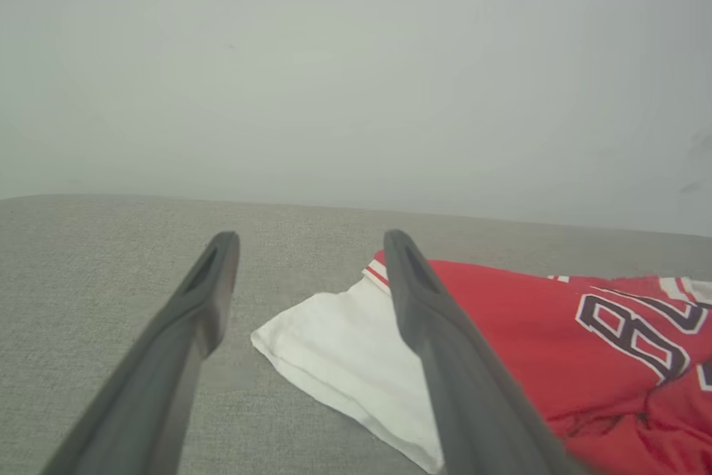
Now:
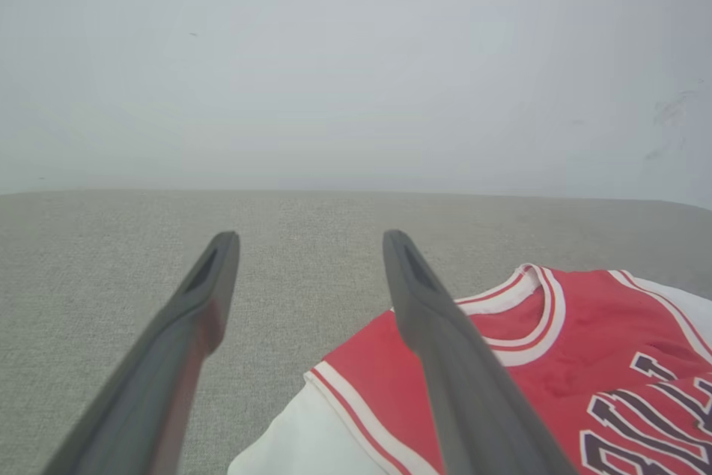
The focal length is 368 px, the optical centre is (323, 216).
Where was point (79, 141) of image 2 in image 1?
[110, 147]
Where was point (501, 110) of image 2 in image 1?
[530, 135]
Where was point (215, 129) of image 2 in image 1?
[242, 142]
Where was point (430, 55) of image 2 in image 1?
[461, 77]
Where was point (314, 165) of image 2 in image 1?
[339, 182]
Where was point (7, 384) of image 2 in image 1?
[27, 386]
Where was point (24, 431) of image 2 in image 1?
[41, 436]
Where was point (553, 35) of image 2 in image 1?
[587, 62]
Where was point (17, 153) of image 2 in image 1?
[49, 156]
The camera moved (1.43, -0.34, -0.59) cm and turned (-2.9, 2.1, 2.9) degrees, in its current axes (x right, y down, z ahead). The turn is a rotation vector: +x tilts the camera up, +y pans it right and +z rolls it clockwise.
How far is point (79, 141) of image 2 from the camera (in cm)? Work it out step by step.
In image 1: (110, 147)
Lens distortion: small
With the camera's turn undone = (110, 147) rotated by (2.9, -2.1, -2.9) degrees = (85, 137)
Parallax in x = 85 − 79 = 6 px, too small to triangulate
Depth by eye ≈ 56.4 cm
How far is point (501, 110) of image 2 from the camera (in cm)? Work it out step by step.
In image 1: (530, 135)
Lens distortion: small
With the camera's turn undone = (530, 135) rotated by (2.9, -2.1, -2.9) degrees = (510, 107)
Parallax in x = 510 − 501 = 9 px, too small to triangulate
Depth by eye ≈ 61.6 cm
